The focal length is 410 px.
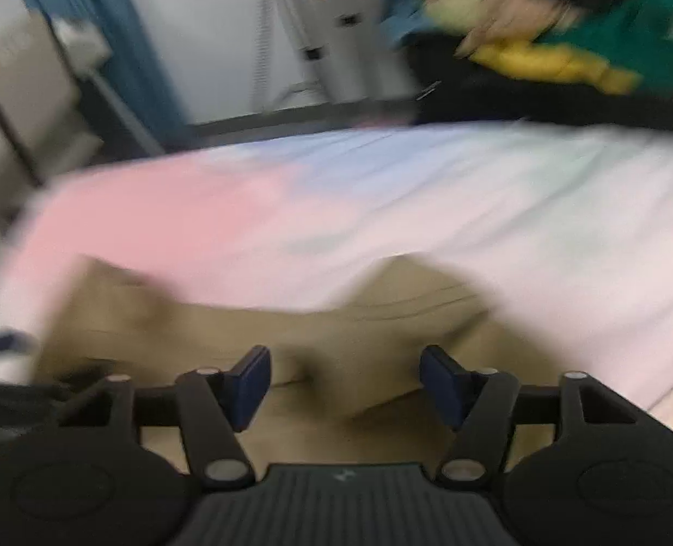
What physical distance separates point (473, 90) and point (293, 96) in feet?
3.056

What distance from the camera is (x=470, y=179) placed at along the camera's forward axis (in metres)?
0.299

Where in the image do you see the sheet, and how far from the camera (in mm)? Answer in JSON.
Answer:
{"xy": [449, 209], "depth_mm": 290}

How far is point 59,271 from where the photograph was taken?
0.359 m

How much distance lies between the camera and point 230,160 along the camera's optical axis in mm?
384

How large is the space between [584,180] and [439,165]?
0.121 meters

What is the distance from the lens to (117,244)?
0.358m

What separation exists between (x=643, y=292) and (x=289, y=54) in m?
1.433

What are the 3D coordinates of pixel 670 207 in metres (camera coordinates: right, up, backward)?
(0.258, 0.048, -0.232)

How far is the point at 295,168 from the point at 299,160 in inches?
0.42

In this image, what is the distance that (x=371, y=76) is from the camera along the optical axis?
3.358ft

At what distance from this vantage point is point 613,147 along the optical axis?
0.277 metres

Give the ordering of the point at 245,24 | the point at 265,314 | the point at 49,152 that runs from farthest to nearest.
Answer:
1. the point at 245,24
2. the point at 49,152
3. the point at 265,314

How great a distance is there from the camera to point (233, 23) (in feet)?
4.127

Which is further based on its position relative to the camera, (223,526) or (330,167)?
(330,167)

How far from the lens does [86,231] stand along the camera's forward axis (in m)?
0.379

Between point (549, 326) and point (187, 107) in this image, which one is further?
point (187, 107)

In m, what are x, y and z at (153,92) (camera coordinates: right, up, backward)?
(-0.801, 0.779, -1.508)
